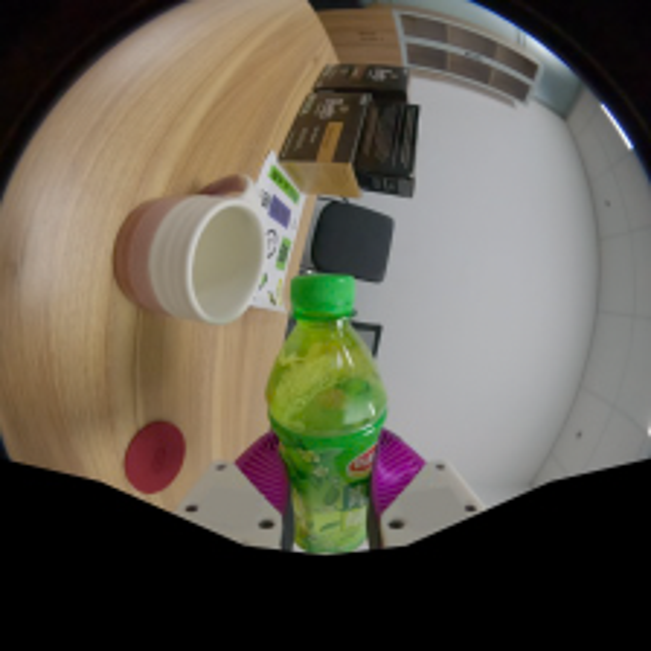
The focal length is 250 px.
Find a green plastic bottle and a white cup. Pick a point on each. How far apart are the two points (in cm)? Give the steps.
Green plastic bottle: at (324, 408), depth ≈ 8.8 cm
White cup: at (204, 257), depth ≈ 16.5 cm
Difference across the image ≈ 11.8 cm
Depth difference = 16.5 − 8.8 = 7.7 cm
Distance = √(difference across the image² + depth difference²) = √(11.8² + 7.7²) = 14.1 cm
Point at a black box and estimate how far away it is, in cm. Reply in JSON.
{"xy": [350, 239], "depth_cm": 118.3}
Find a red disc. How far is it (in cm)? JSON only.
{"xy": [155, 451], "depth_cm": 17.3}
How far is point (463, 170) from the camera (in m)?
1.213
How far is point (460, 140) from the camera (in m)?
1.192
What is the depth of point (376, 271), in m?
1.201
